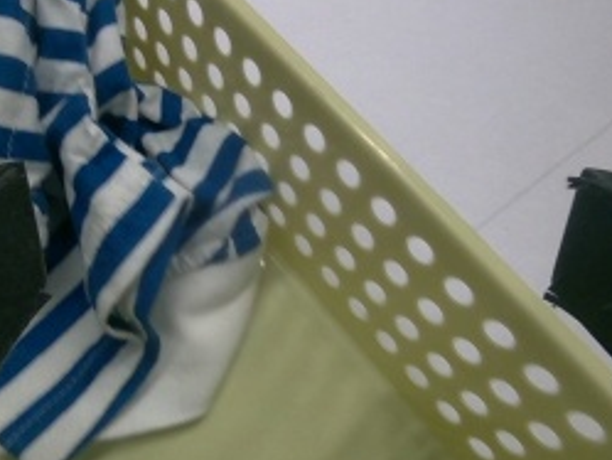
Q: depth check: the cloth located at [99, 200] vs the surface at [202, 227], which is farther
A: It would be the surface at [202, 227].
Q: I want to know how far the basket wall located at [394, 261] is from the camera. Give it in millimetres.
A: Looks like 162 millimetres.
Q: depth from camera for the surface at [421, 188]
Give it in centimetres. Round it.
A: I'd estimate 14 centimetres.
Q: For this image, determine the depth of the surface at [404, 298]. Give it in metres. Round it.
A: Roughly 0.17 metres.
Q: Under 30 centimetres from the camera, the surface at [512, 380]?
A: Yes.
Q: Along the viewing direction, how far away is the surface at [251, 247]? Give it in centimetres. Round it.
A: It's 18 centimetres away.
